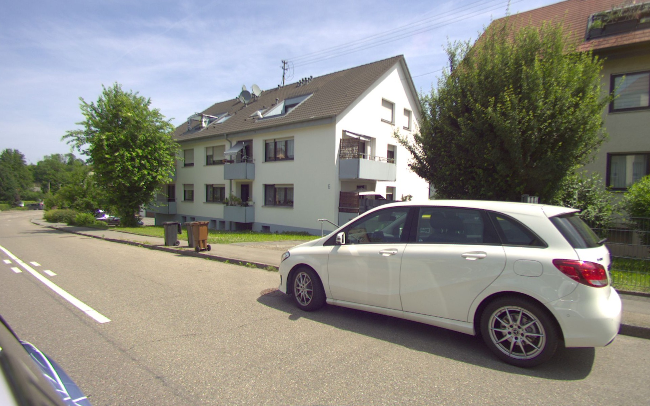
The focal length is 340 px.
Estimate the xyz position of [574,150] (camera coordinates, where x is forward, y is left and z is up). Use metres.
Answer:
(6.98, -5.25, 1.03)

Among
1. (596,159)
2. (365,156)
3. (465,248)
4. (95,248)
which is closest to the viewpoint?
(465,248)

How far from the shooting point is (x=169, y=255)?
37.6 ft

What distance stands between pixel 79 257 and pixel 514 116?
13.2m

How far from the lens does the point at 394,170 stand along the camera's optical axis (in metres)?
19.4

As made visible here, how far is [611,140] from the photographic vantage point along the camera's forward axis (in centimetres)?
723

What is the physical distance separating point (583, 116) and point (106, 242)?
1878 cm

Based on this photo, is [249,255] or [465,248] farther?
[249,255]

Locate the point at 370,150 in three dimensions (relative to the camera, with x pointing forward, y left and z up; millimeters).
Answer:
(20138, -2993, 3007)

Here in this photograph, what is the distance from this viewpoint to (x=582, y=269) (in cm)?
290

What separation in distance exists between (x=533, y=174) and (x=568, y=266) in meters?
5.35

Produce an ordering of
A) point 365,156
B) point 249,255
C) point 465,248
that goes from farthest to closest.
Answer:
point 365,156
point 249,255
point 465,248

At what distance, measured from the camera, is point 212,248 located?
1238cm

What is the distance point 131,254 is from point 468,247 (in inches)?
476

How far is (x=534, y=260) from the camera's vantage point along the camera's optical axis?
121 inches

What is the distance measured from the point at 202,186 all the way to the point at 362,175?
44.3ft

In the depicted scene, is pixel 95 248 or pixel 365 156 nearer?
pixel 95 248

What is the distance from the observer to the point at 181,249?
1249 centimetres

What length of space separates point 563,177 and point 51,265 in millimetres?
13710

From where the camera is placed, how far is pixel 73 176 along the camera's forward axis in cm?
2737

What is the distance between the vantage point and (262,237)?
17.6m

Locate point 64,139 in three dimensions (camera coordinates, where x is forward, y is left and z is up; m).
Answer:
(20.75, 15.71, 3.72)

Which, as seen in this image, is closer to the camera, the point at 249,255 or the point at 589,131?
the point at 589,131
